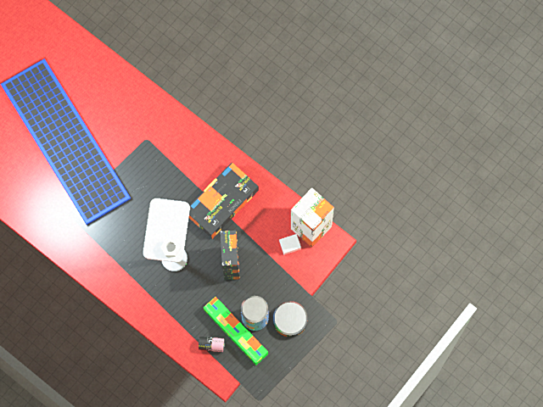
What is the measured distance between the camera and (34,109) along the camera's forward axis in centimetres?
445.9

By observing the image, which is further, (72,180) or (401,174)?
(401,174)

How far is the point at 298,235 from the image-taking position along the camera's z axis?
14.408 feet

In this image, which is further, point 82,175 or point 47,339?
point 47,339

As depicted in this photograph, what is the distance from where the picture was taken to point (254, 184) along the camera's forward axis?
437.9cm

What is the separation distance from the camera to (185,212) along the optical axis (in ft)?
13.386

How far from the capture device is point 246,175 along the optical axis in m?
4.384

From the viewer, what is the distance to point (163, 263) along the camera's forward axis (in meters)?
4.370

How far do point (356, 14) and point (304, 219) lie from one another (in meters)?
1.441

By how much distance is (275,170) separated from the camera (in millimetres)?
5359

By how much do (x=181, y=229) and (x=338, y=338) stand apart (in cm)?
127.8

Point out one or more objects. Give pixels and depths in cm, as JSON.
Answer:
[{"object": "can", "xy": [254, 313], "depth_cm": 422.2}, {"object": "box", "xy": [229, 254], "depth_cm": 420.3}]

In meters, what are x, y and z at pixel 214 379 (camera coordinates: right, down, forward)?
(-0.141, 0.432, 4.308)

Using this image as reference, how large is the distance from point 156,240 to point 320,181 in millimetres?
1358

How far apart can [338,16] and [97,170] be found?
1.334 meters

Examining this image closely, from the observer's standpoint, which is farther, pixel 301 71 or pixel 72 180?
pixel 301 71

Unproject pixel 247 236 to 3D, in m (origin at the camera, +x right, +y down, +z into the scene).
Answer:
(-0.061, 0.082, 4.394)

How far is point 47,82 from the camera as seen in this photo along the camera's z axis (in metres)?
4.476
